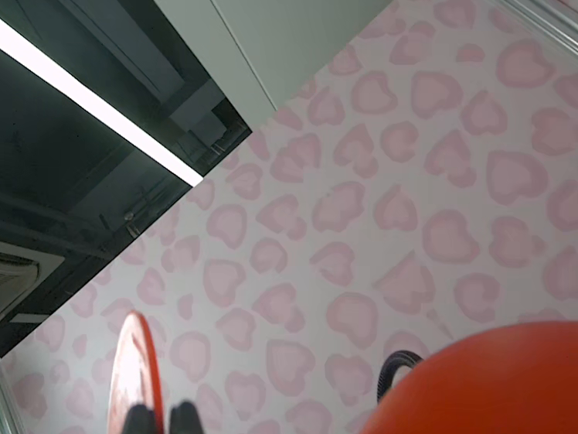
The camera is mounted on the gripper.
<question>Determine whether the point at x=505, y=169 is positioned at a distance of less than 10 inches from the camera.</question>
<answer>Nope.</answer>
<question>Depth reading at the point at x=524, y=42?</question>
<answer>Roughly 33.0 inches.</answer>
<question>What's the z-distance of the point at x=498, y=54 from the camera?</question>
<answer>Roughly 33.2 inches.</answer>
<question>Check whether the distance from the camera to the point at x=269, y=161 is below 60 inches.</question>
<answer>Yep.</answer>
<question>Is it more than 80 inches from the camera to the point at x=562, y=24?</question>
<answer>Nope.</answer>
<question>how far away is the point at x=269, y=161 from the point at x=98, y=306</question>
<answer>Roughly 15.0 inches.</answer>
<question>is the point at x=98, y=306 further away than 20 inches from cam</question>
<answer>Yep.</answer>
